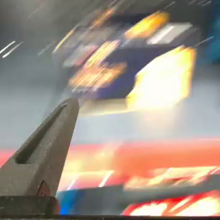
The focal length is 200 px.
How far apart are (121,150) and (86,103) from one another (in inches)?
4.34

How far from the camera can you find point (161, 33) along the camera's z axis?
0.265 metres

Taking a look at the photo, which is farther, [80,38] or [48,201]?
[80,38]

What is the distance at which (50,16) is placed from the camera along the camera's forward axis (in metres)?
0.467

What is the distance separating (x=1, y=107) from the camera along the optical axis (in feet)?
1.178

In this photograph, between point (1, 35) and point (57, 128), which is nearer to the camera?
point (57, 128)

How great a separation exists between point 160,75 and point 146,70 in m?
0.023

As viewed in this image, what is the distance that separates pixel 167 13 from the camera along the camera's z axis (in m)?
0.448

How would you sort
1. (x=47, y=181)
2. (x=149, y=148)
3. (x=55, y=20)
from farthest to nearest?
(x=55, y=20) > (x=149, y=148) > (x=47, y=181)

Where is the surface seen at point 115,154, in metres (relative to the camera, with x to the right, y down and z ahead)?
(0.008, 0.061, 0.273)

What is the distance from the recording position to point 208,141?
0.837 ft

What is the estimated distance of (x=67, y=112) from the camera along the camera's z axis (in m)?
0.110

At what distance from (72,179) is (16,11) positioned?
15.26 inches

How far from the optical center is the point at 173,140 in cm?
26.4

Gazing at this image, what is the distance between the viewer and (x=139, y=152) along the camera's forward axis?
269 millimetres

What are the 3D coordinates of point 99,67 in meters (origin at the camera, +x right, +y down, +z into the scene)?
(-0.014, -0.062, 0.302)

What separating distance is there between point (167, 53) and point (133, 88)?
0.077m
